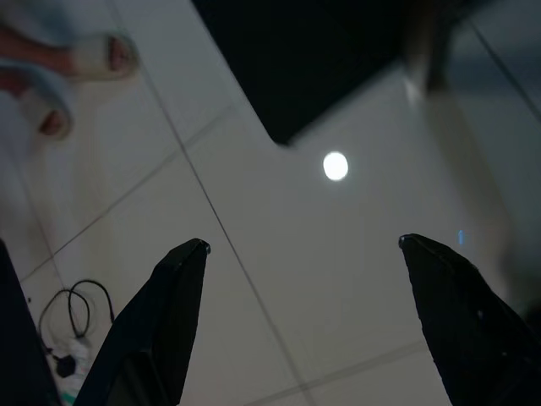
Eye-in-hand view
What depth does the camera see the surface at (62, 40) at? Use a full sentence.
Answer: The camera sees the surface at (62, 40) at a depth of 93.1 centimetres.
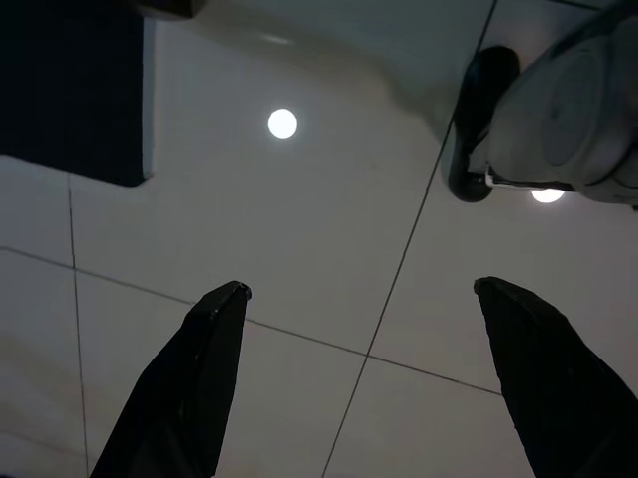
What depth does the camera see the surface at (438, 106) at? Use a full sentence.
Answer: The camera sees the surface at (438, 106) at a depth of 53.1 centimetres.
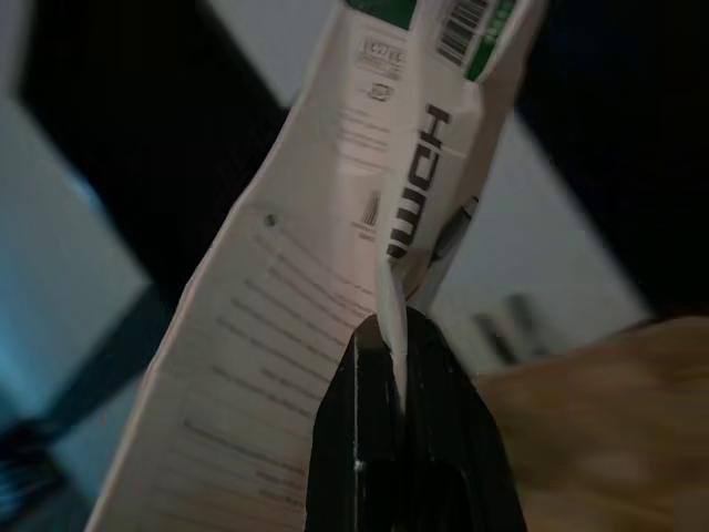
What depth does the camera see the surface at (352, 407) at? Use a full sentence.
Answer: The camera sees the surface at (352, 407) at a depth of 7.0 centimetres.
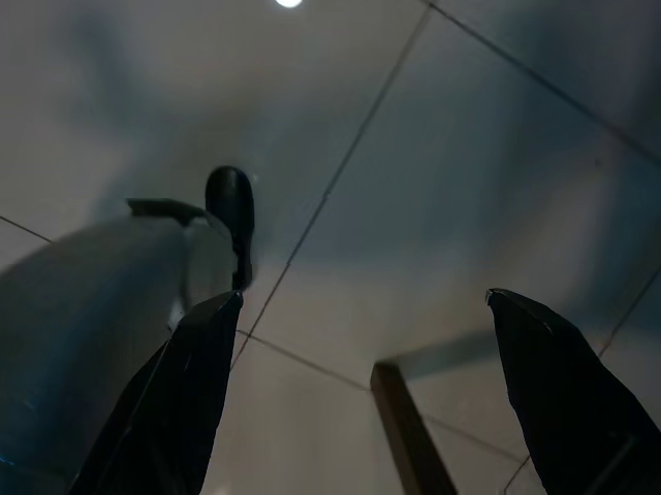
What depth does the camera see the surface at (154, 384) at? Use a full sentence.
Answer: The camera sees the surface at (154, 384) at a depth of 7.3 centimetres.
